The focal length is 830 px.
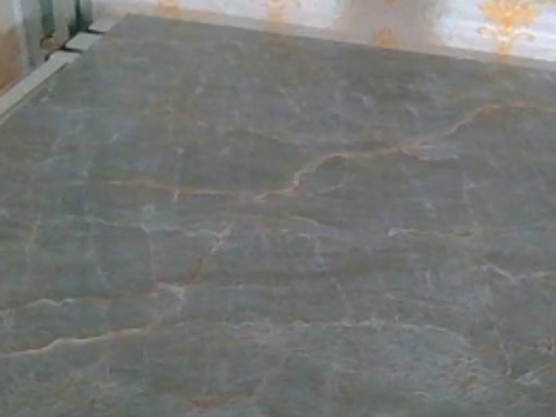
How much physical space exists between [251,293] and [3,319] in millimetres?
85

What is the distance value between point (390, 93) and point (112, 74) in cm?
14.8

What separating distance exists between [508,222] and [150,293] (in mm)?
149

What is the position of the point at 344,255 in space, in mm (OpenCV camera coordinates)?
(26, 18, 321)

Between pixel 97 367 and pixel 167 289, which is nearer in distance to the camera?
pixel 97 367

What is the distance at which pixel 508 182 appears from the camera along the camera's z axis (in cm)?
36.5

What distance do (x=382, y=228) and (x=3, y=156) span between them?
17.1cm

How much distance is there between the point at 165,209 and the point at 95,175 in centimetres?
4.1

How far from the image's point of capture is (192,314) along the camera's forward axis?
0.29m

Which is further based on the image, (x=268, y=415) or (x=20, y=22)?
(x=20, y=22)

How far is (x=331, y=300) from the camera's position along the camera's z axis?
29.9 centimetres

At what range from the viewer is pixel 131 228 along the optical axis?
0.33m

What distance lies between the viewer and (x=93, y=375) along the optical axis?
0.27 metres

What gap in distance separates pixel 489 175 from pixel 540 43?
14.9 cm

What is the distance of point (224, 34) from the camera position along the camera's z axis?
19.38 inches

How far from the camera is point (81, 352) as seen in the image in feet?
0.91

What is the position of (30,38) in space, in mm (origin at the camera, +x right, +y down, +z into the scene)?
(-159, -110, 542)

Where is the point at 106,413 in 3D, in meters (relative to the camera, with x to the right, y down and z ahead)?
(-0.051, 0.062, 0.255)

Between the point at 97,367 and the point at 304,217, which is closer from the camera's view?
the point at 97,367

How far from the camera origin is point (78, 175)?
0.36 m

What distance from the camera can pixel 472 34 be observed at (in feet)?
1.60

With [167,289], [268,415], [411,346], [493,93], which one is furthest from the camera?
[493,93]

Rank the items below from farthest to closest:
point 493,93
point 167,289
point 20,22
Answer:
point 20,22 → point 493,93 → point 167,289
